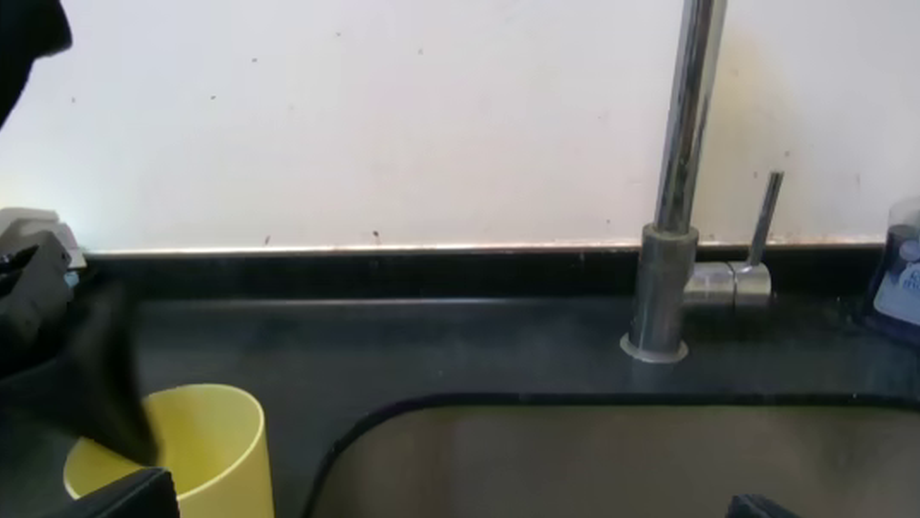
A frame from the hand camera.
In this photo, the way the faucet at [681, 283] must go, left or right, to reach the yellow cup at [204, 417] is left.
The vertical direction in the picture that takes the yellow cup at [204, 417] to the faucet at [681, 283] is up.
